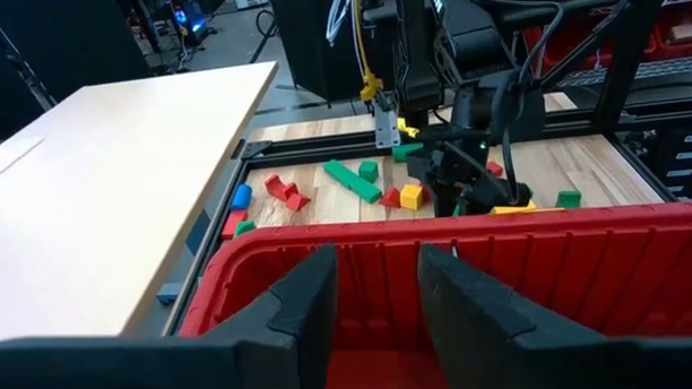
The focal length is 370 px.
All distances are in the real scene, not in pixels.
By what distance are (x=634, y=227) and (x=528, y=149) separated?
42.9 cm

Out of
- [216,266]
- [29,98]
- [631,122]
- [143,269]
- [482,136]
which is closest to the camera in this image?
[216,266]

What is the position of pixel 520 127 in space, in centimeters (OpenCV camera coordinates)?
(19.7, -7.6, 41.2)

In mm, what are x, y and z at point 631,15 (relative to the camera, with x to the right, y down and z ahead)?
(448, -281, 571)

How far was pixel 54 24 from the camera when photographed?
257.8cm

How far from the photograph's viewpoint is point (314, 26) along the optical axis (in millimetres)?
2302

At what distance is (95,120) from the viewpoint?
3.380 ft

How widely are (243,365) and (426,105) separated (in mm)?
698

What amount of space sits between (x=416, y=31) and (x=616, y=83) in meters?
0.37

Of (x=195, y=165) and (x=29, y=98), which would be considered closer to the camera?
(x=195, y=165)

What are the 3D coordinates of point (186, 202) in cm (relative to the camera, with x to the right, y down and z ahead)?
(-29.6, 1.6, 67.4)

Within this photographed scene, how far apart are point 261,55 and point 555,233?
385.8 centimetres

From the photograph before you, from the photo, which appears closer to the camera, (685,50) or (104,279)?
(104,279)

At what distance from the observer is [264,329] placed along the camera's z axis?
59 millimetres

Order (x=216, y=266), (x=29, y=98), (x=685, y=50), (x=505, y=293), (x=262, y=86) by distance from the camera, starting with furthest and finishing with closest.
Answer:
1. (x=29, y=98)
2. (x=685, y=50)
3. (x=262, y=86)
4. (x=216, y=266)
5. (x=505, y=293)

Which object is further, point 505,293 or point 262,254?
point 262,254

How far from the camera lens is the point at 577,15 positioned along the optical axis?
1.13 m

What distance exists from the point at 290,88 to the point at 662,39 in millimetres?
2504

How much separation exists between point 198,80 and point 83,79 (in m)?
2.32

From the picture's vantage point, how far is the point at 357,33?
4.028ft

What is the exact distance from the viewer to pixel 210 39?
14.584 ft

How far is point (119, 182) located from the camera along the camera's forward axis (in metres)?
0.76

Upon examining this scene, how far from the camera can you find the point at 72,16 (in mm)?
2583
